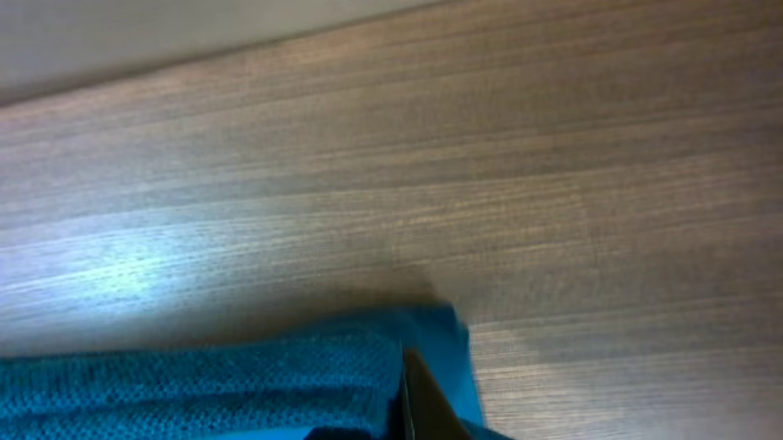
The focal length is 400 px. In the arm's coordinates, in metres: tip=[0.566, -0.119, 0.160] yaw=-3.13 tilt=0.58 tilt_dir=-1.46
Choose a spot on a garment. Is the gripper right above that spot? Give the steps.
Garment: at (297, 383)
Going straight down, the gripper lands at: (404, 311)
Gap right in the picture ≈ -0.013 m
Gap up in the picture ≈ 0.002 m
Picture right, in the arm's axes = (cos(yaw), sin(yaw)) = (cos(-3.13), sin(-3.13)) = (-1.000, -0.012)
Picture up, in the arm's axes = (-sin(yaw), cos(yaw)) = (0.012, -1.000)
Move = gap right * picture right + gap up * picture up = -0.013 * (-1.000, -0.012) + 0.002 * (0.012, -1.000) = (0.013, -0.002) m
New position = tip + move = (0.566, -0.119) + (0.013, -0.002) = (0.579, -0.121) m
Distance to move = sqrt(0.013^2 + (-0.002)^2) = 0.013 m
Lined up (within 0.02 m)? 0.013 < 0.02, so yes
